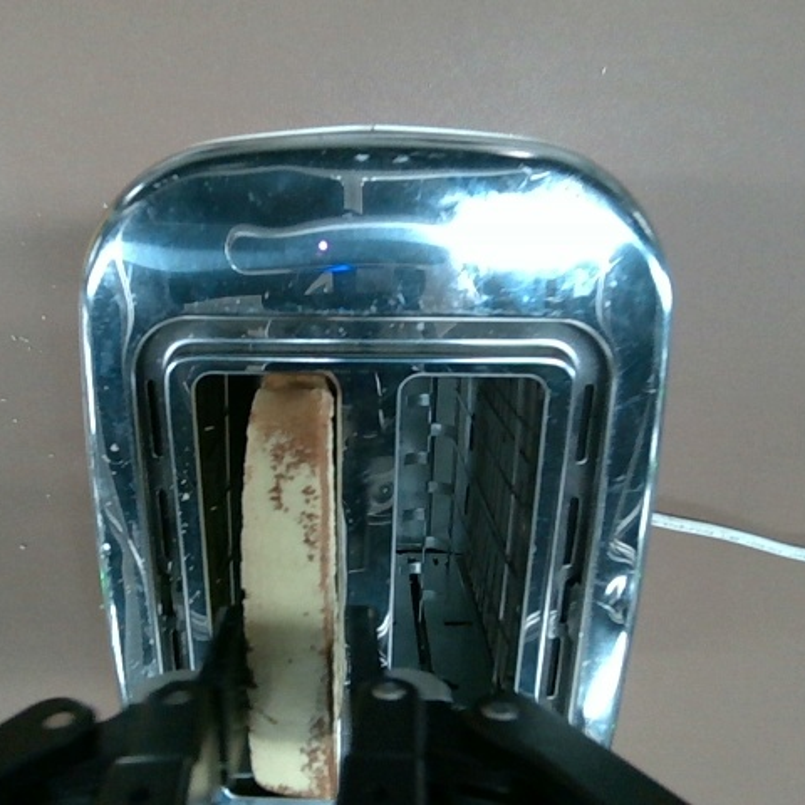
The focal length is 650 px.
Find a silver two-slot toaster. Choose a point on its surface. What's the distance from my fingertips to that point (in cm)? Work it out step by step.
Where the fingertips would meet: at (298, 641), depth ≈ 16.4 cm
Silver two-slot toaster: at (468, 280), depth ≈ 15.1 cm
Ahead = object depth − fingertip depth = 15.1 − 16.4 = -1.3 cm
Right of the fingertips ≈ 4.1 cm
Down from the fingertips ≈ -8.9 cm
Straight-line distance = √(ahead² + right² + down²) = √((-1.3)² + 4.1² + (-8.9)²) = 9.9 cm
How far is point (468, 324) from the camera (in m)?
0.154
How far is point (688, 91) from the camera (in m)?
0.301
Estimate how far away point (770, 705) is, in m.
0.403
